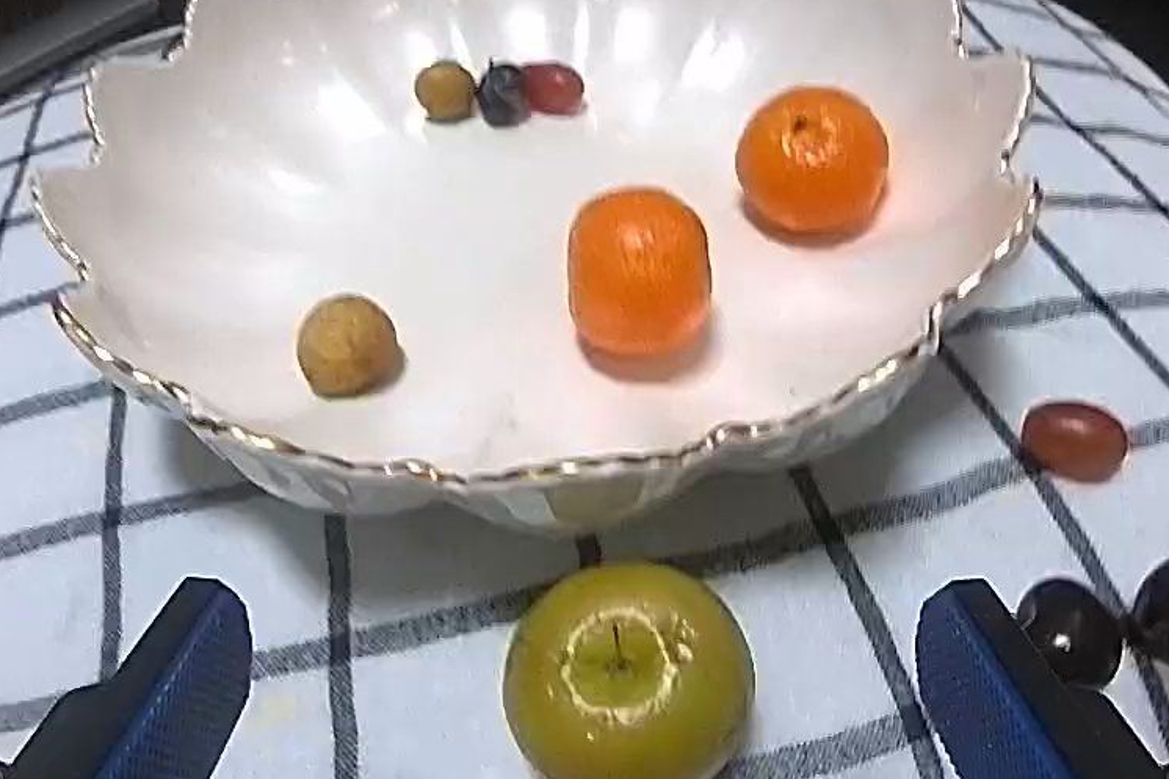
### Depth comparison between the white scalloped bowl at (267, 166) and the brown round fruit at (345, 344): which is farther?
It would be the white scalloped bowl.

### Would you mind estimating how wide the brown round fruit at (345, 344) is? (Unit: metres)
Roughly 0.027 m.

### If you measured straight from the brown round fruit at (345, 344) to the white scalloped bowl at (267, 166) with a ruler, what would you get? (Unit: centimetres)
They're about 10.6 cm apart.

